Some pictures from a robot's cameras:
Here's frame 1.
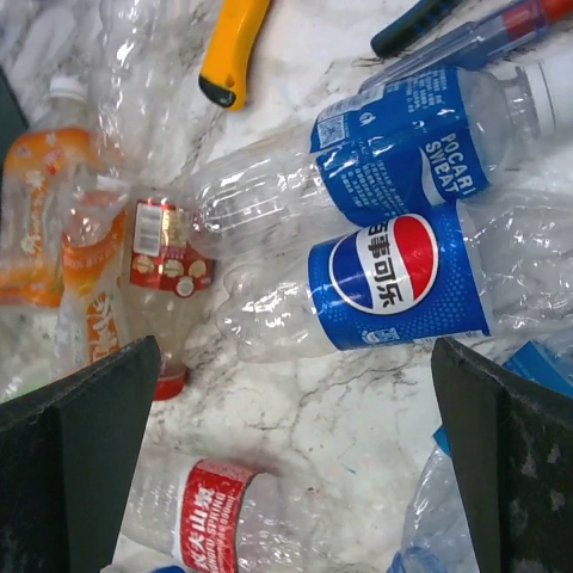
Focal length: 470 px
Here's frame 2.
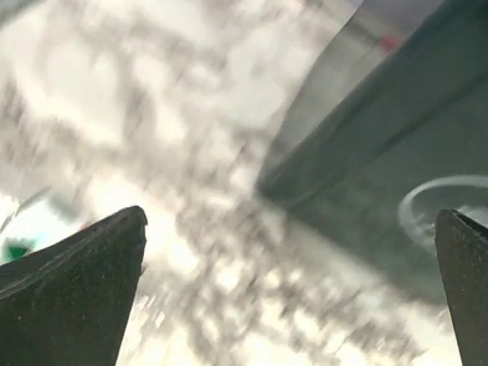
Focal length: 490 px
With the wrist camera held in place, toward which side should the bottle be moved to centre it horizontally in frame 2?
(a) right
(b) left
(a)

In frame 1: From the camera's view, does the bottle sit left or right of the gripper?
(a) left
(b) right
(b)

